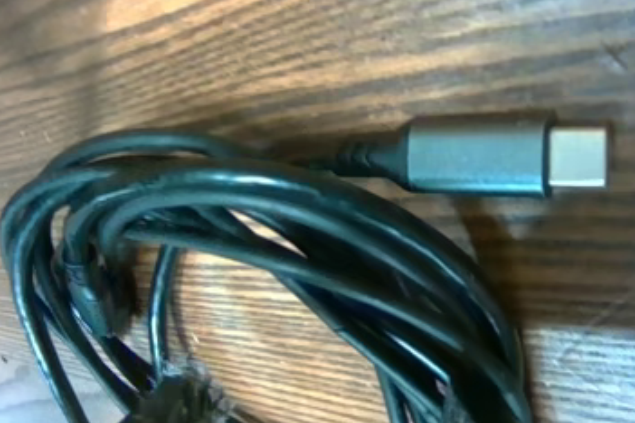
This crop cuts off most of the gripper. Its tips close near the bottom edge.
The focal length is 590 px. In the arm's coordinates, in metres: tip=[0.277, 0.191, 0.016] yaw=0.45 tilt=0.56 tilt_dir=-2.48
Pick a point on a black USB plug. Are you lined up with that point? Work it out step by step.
Black USB plug: pixel (509, 154)
Going straight down, the gripper lands at: (368, 353)
Offset right in the picture ≈ 0.016 m
Offset up in the picture ≈ 0.040 m
Picture right, in the arm's axes = (cos(yaw), sin(yaw)) = (cos(0.45), sin(0.45)) = (0.900, 0.435)
Picture up, in the arm's axes = (-sin(yaw), cos(yaw)) = (-0.435, 0.900)
Move = offset right × picture right + offset up × picture up = 0.016 × (0.900, 0.435) + 0.040 × (-0.435, 0.900) = (-0.003, 0.043) m
Goal = tip + move = (0.277, 0.191) + (-0.003, 0.043) = (0.274, 0.234) m
Distance to move = √((-0.003)² + 0.043²) = 0.043 m
Lined up (within 0.02 m)? 0.043 ≥ 0.02, so no
